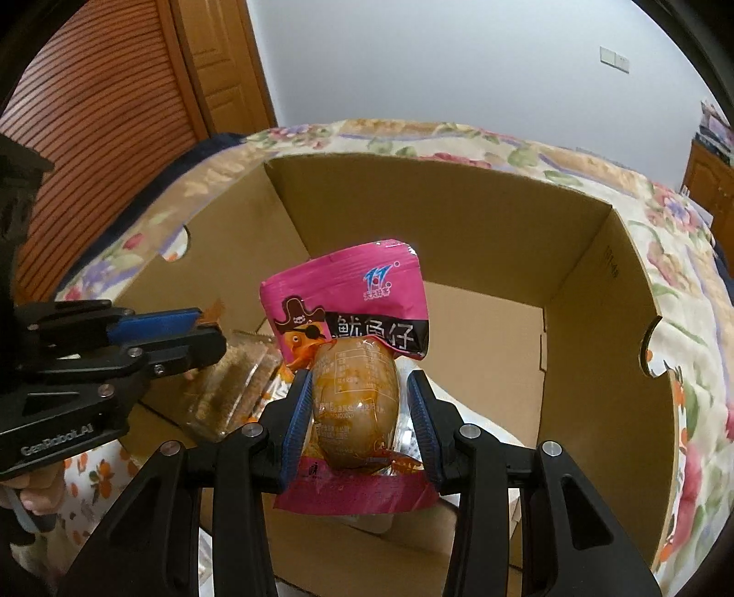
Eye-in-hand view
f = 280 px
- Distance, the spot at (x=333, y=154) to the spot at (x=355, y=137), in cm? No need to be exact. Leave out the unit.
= 55
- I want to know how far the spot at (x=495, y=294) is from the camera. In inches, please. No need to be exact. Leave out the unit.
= 10
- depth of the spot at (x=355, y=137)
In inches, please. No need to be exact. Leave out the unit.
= 26
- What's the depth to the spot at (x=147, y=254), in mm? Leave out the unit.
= 381
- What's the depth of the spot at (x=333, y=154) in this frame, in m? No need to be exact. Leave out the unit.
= 0.21
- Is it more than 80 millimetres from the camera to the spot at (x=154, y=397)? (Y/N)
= Y
